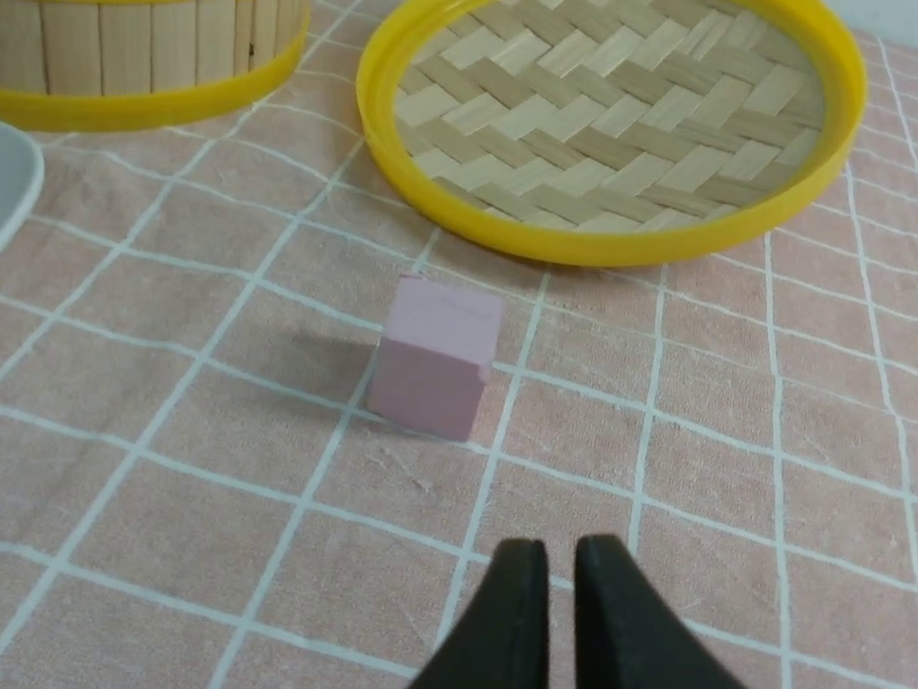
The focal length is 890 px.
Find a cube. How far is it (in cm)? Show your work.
Location: (436, 352)
Edge pixels: (415, 429), (454, 287)
Span in the image = √((454 − 415)² + (429 − 287)²) = 147 px
Real span ≈ 4.6 cm
Depth = focal length × real span / span in the image = 890 × 4.6 / 147 = 27.9 cm
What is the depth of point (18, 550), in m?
0.22
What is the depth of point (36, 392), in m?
0.26
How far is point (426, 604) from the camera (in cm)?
24.0
